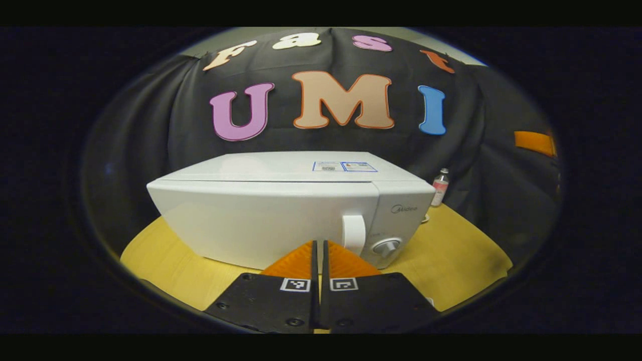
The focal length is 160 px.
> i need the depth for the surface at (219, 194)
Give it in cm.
14.7 cm.
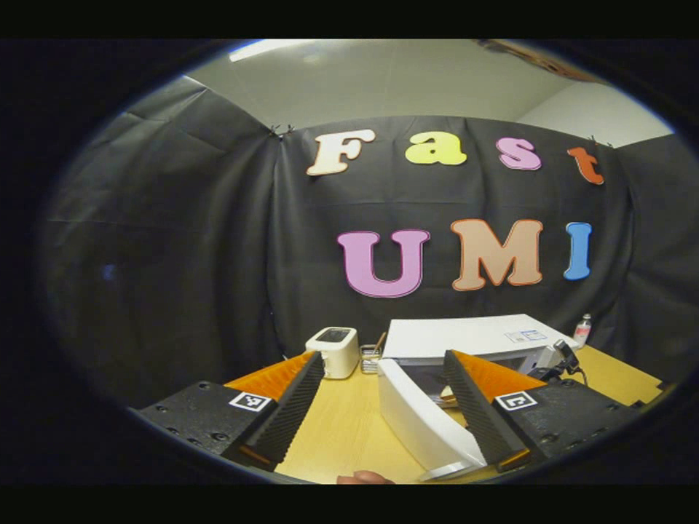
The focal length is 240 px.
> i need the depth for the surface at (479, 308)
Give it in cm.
71.1 cm.
